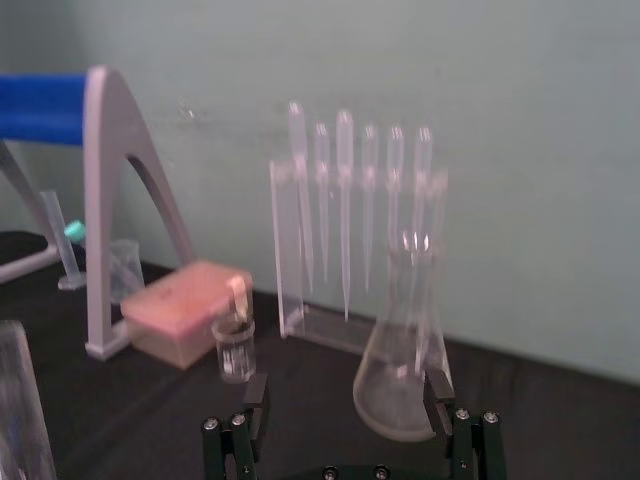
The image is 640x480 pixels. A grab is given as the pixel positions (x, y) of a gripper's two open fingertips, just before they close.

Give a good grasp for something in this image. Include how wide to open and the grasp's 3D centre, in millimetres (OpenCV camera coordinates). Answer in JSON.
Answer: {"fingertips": [[205, 357], [267, 345]], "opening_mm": 60, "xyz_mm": [-85, 102, 384]}

